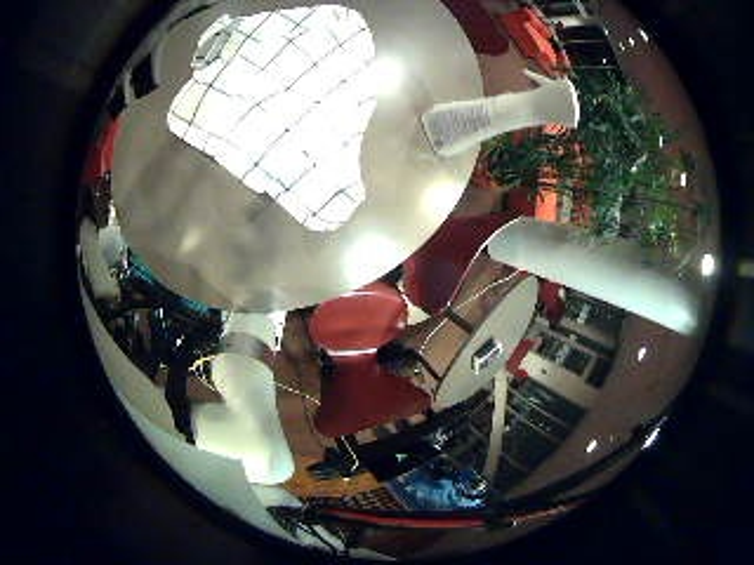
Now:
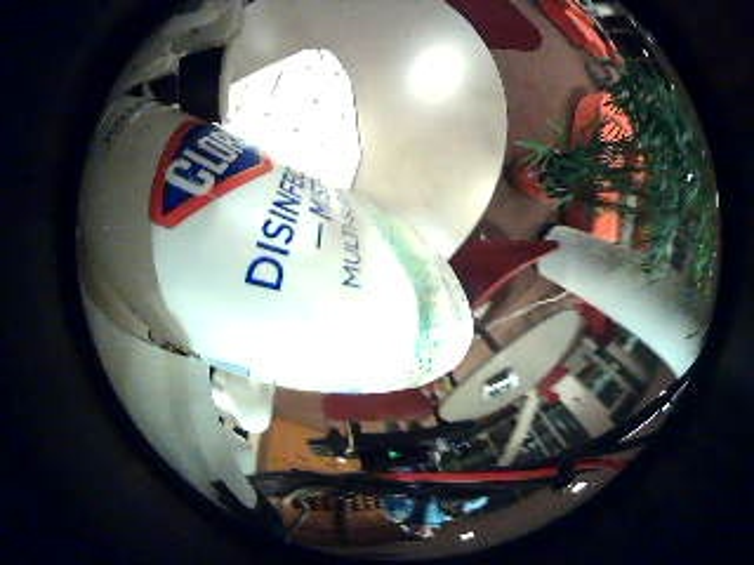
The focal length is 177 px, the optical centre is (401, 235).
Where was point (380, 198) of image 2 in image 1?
[389, 151]
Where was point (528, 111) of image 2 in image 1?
hidden
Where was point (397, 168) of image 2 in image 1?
[405, 124]
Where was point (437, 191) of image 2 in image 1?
[437, 151]
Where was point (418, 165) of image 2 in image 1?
[422, 126]
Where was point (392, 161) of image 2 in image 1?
[401, 117]
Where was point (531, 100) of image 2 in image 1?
hidden
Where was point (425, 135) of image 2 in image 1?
[427, 101]
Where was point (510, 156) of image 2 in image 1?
hidden
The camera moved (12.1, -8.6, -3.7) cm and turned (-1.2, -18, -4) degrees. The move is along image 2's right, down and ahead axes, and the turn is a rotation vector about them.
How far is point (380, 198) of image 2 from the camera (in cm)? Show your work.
Match in image 1: (389, 151)
Lens distortion: small
Corrected for the turn = (389, 151) rotated by (1.2, 18, 4) degrees = (452, 145)
Parallax in x = 452 − 380 = 72 px
Pixels from centre = 452 − 401 = 51 px
Depth = (focal length × move right − pixels from centre × move ahead) / parallax = (177 × 12.1 − 51 × (-3.7)) / 72 = (2141.7 − (-188.7)) / 72 = 2330.4 / 72 = 32.4 cm
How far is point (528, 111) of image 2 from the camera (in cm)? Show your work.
Match in image 1: hidden, so can't triangulate
Depth ≈ 114.1 cm
